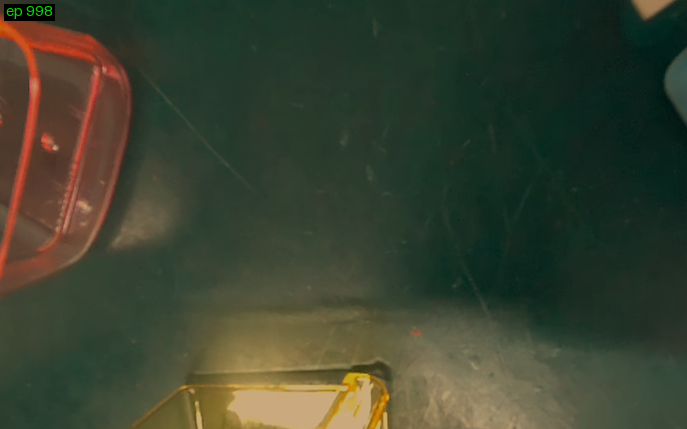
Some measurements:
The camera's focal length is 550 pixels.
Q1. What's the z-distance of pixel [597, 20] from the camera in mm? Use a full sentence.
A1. In this image, the depth of pixel [597, 20] is roughly 116mm.

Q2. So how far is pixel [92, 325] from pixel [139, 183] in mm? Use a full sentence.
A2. The 3D distance between pixel [92, 325] and pixel [139, 183] comes to 41mm.

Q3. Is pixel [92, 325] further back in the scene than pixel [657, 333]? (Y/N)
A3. Y

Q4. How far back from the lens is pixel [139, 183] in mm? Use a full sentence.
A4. Judging by eye, pixel [139, 183] is 146mm from the camera.

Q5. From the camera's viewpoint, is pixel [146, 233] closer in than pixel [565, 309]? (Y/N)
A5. N

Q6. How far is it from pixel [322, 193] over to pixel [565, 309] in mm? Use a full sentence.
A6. The segment joining pixel [322, 193] and pixel [565, 309] has a length of 63mm.

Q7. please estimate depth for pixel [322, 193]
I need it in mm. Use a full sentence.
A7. The camera is separated from pixel [322, 193] by 135mm.

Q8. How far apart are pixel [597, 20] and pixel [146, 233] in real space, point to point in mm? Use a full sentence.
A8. Between pixel [597, 20] and pixel [146, 233], the distance is 116mm.

